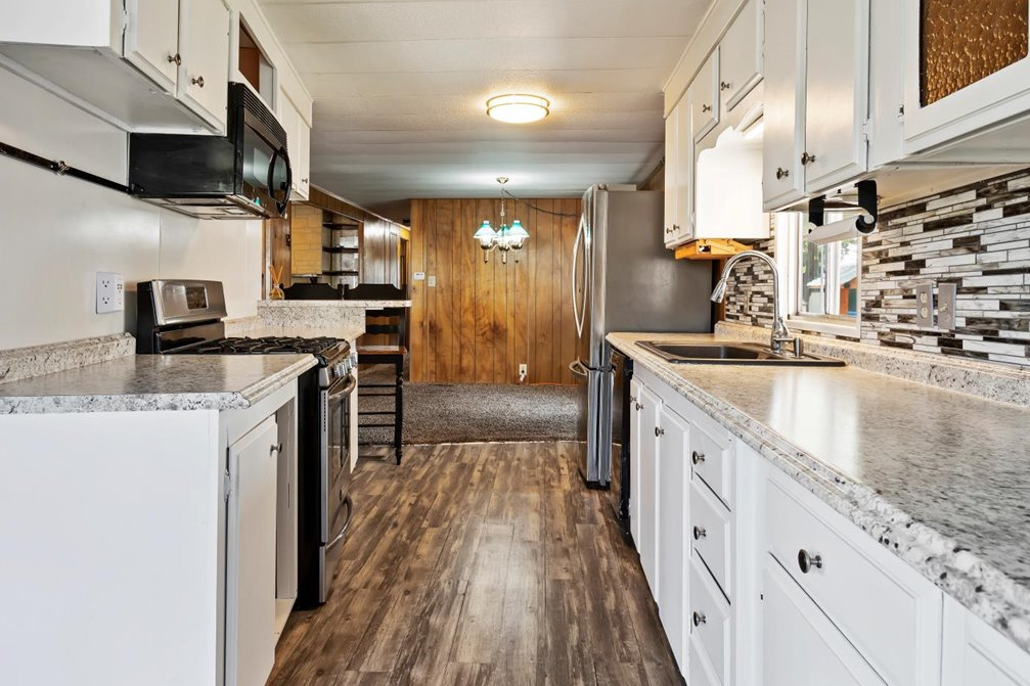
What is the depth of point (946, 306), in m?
1.476
